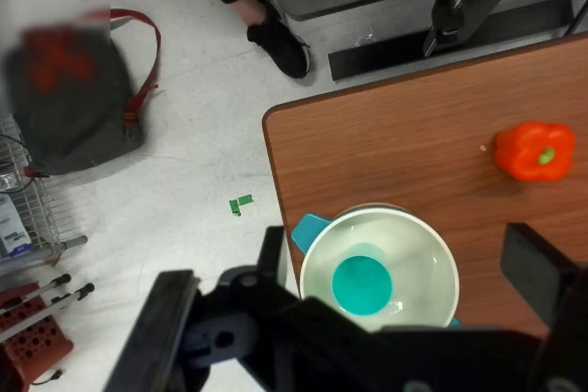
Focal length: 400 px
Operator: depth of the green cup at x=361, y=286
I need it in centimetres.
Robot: 36.6 cm
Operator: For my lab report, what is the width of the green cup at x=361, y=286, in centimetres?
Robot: 5.5 cm
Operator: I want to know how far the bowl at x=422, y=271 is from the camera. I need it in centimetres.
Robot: 36.9 cm
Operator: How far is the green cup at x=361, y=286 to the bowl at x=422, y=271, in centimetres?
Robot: 5.8 cm
